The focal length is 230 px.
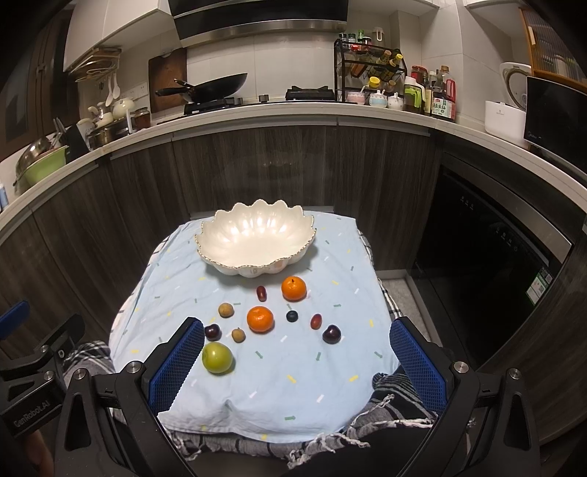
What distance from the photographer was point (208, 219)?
68.7cm

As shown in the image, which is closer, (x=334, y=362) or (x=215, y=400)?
(x=215, y=400)

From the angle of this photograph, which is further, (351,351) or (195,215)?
(195,215)

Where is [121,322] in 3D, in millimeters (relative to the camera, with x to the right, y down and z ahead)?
(-368, 146, 355)

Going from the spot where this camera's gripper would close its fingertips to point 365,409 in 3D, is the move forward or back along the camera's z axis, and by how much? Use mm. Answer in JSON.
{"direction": "forward", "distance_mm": 99}

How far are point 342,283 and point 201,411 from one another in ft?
1.150

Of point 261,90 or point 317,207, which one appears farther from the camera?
point 261,90

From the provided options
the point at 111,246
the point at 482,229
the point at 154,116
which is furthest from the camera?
the point at 154,116

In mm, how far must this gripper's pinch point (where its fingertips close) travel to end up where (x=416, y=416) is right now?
203

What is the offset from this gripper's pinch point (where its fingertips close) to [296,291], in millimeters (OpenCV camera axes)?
(-2, 35, 282)

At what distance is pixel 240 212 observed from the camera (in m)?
0.611

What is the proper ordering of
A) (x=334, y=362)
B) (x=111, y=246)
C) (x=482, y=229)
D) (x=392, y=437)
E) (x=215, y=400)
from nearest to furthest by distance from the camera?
1. (x=392, y=437)
2. (x=215, y=400)
3. (x=334, y=362)
4. (x=482, y=229)
5. (x=111, y=246)

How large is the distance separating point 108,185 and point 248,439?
104.8cm

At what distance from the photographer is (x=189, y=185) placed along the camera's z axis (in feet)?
2.517

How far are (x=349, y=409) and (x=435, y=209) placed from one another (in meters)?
0.775

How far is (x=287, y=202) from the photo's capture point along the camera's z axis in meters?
0.828

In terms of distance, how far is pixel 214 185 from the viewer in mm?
775

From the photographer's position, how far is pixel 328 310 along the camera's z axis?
39.9cm

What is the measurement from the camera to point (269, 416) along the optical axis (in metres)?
0.248

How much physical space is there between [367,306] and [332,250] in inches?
7.31

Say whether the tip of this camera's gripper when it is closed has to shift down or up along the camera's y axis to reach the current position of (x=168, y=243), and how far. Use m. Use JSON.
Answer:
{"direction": "up", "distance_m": 0.064}

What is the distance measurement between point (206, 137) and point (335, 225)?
529mm

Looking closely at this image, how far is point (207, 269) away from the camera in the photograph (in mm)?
497

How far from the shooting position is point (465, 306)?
1.907 ft

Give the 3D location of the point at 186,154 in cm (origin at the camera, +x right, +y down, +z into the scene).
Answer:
(-39.6, -35.5, 69.1)

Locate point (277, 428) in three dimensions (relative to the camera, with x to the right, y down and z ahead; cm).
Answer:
(-2.6, 23.9, 24.0)

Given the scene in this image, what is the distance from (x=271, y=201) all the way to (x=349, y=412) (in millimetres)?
724
